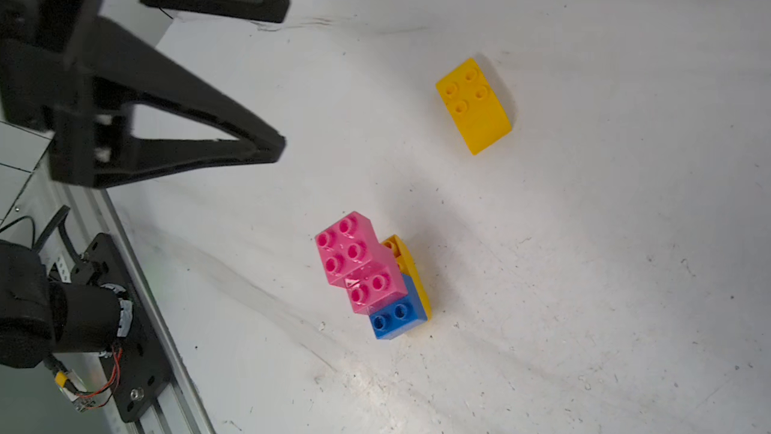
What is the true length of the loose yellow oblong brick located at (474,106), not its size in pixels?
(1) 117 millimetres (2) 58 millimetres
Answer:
(2) 58 millimetres
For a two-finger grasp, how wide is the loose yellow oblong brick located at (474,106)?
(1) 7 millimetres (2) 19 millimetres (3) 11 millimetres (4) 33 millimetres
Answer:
(4) 33 millimetres
